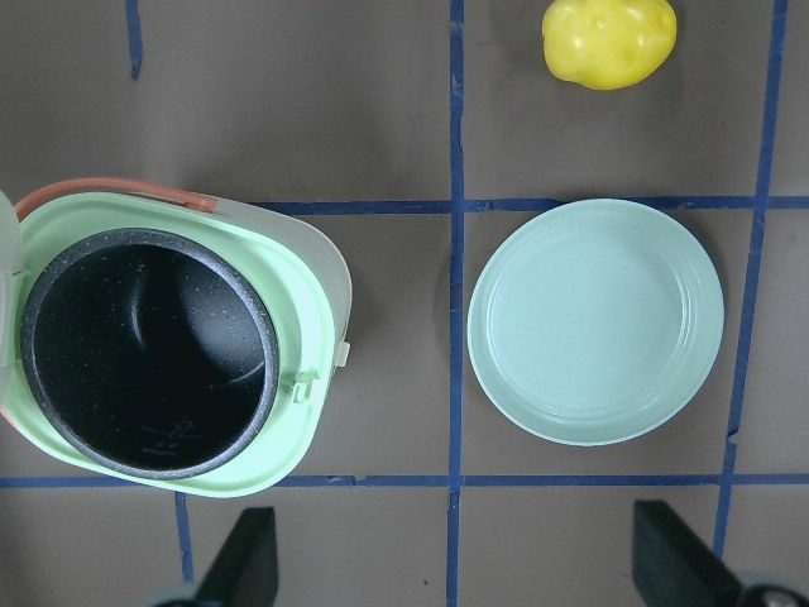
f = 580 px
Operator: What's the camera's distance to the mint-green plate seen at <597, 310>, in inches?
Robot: 18.8 in
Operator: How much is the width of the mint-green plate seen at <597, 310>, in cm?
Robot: 20.3 cm
